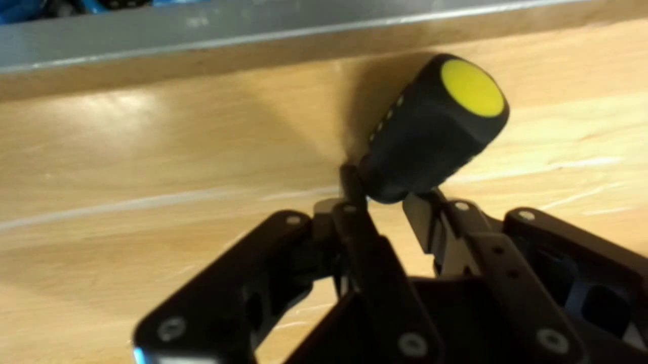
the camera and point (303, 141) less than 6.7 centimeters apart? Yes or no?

No.

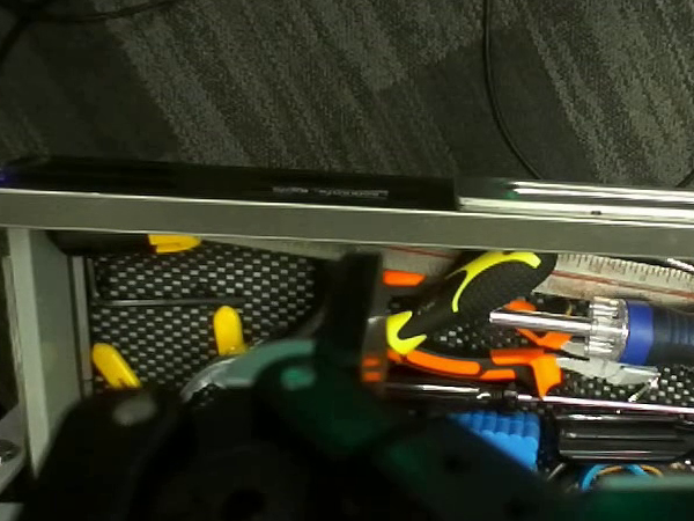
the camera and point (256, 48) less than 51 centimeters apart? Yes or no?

No.

